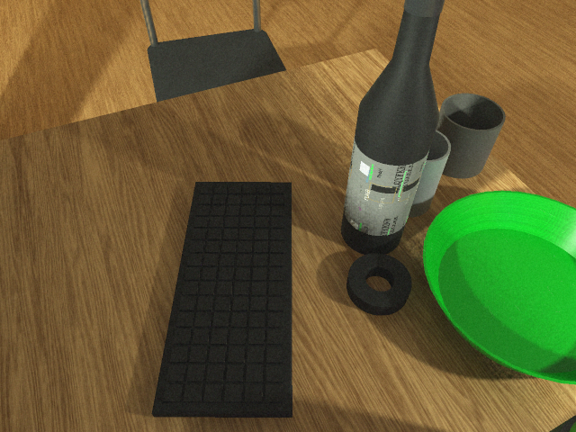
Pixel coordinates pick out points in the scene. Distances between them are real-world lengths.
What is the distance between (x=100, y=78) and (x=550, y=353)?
235.0 centimetres

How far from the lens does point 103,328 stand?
48.6 centimetres

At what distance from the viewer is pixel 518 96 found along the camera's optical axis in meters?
2.206

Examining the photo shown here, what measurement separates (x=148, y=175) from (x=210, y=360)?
301 mm

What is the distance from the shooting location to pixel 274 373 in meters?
0.437

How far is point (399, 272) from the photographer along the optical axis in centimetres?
51.1

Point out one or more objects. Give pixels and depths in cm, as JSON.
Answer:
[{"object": "keyboard", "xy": [231, 307], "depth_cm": 48.7}]

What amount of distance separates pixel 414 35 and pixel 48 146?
559 millimetres

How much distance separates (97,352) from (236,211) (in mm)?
222

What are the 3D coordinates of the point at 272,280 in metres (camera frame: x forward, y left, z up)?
(0.507, 0.018, -0.072)

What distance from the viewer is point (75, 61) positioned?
2392mm

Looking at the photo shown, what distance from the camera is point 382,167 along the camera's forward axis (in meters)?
0.440

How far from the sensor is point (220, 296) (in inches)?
19.50

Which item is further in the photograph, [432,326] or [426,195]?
[426,195]

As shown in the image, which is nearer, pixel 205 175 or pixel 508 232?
pixel 508 232

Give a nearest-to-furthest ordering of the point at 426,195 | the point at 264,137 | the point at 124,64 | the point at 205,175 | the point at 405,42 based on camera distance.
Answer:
the point at 405,42, the point at 426,195, the point at 205,175, the point at 264,137, the point at 124,64

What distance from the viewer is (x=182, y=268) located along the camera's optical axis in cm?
51.9

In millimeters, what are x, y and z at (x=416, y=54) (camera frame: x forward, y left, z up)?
(370, -105, 132)
